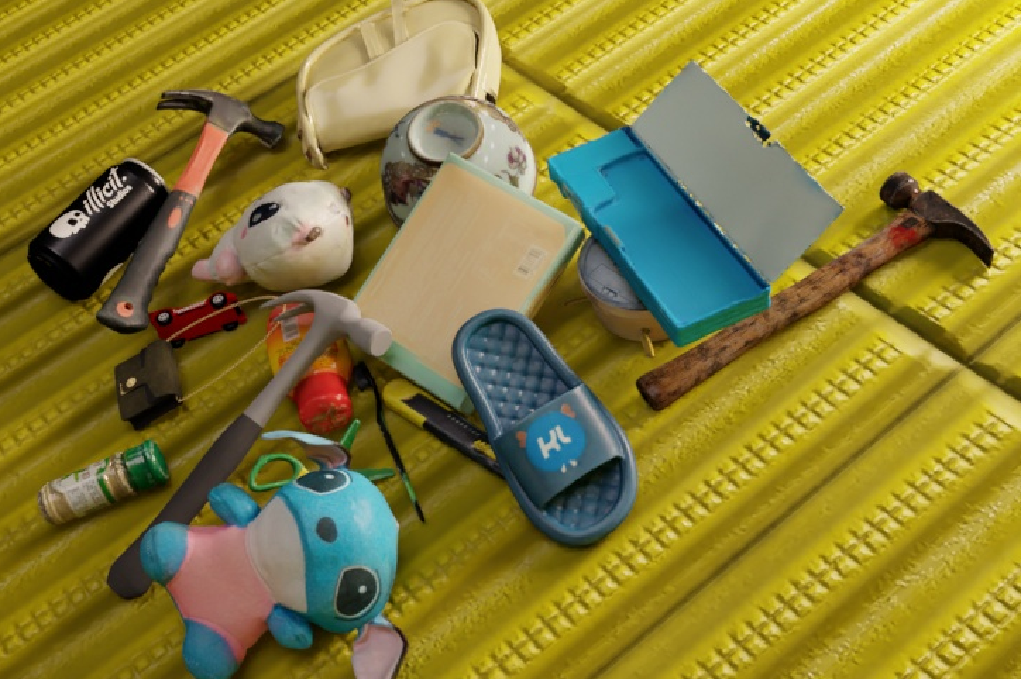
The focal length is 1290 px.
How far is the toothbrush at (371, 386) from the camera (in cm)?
111.9
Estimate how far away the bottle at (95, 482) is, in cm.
113.3
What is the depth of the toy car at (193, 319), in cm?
124.8
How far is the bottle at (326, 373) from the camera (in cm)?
116.9
